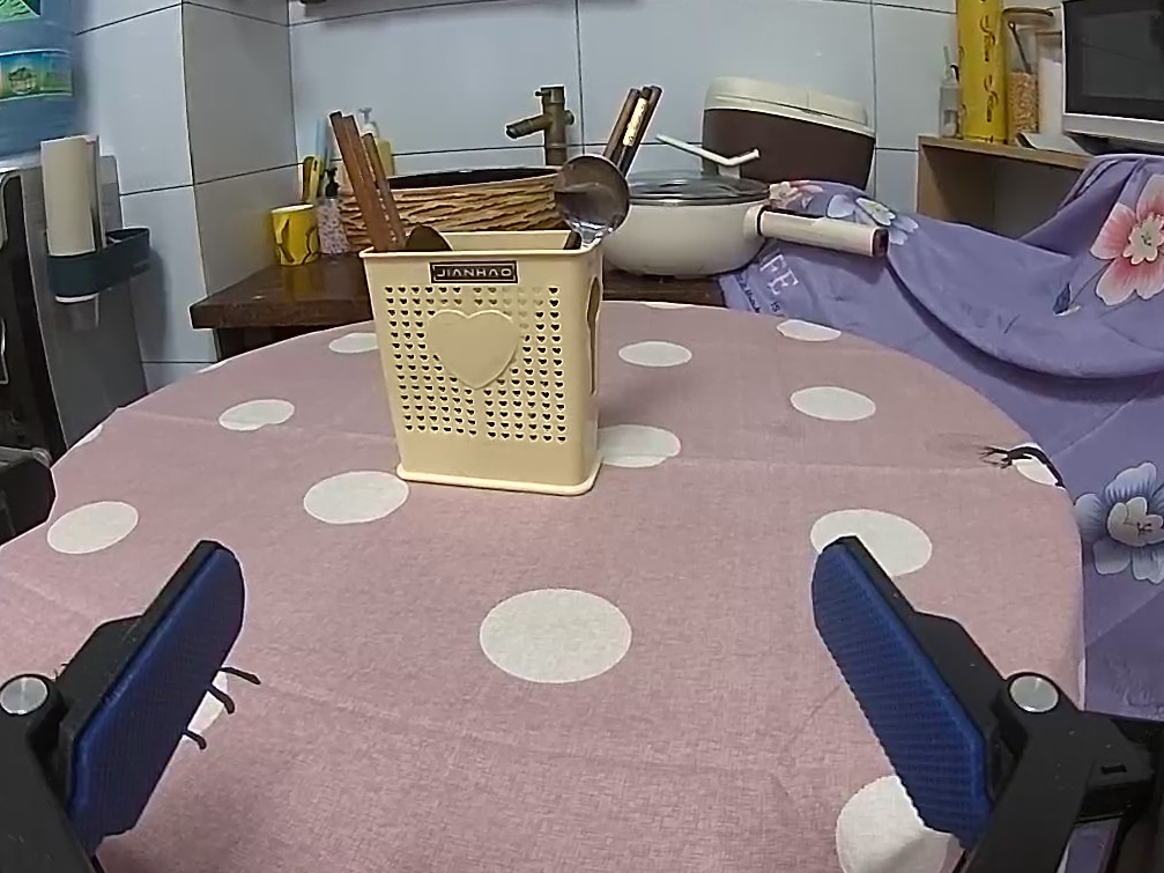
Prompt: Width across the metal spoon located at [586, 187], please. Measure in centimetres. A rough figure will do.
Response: Close to 4 cm.

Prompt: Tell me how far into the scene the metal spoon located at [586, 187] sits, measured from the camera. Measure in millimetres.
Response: Approximately 407 mm.

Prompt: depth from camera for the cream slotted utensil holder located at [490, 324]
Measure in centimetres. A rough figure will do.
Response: It's 42 cm away.

